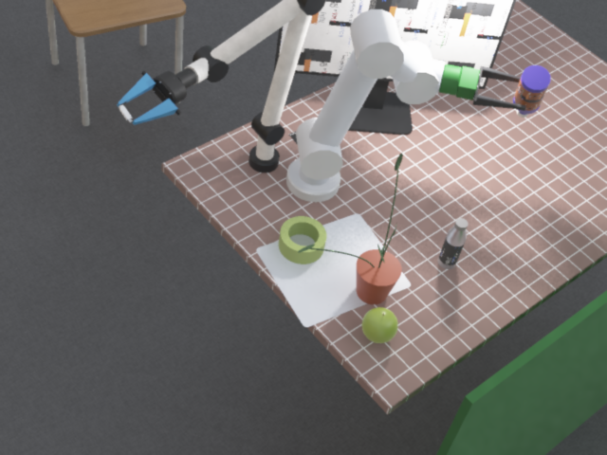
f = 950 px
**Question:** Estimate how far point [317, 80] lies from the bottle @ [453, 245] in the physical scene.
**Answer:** 1.86 meters.

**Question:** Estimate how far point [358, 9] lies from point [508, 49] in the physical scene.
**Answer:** 0.74 meters.

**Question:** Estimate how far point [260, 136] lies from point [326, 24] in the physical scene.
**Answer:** 0.34 meters.

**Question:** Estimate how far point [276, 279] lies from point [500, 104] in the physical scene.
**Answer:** 0.69 meters.

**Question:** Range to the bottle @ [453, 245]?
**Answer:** 2.30 meters.

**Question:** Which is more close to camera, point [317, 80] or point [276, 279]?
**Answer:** Point [276, 279].

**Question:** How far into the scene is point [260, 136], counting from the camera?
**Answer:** 2.42 meters.

